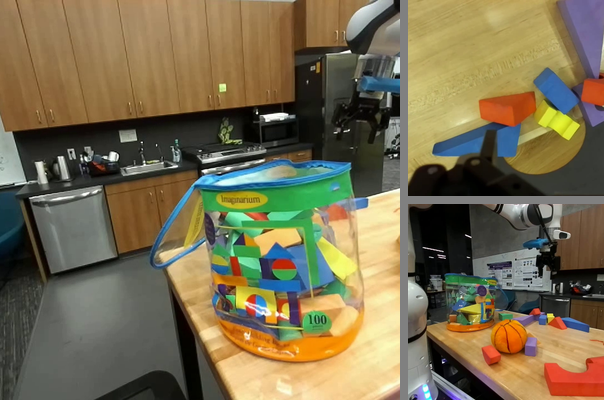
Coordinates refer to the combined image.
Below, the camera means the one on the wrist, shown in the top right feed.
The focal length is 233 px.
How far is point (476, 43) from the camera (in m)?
0.374
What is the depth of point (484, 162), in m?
0.114
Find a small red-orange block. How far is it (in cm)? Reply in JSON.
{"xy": [601, 88], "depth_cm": 36.5}
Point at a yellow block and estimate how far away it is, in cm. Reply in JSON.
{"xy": [558, 120], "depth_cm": 42.3}
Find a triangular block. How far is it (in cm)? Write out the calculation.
Pixel: (507, 109)
Endpoints: (480, 115), (536, 106)
Size in pixels = √((536 - 480)² + (115 - 106)²) = 57 px
Actual size ≈ 10.3 cm
Depth = focal length × actual size / size in pixels = 233 × 10.3 / 57 = 42.1 cm
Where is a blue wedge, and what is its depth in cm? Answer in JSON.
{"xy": [473, 142], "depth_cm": 40.8}
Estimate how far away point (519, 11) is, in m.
0.366
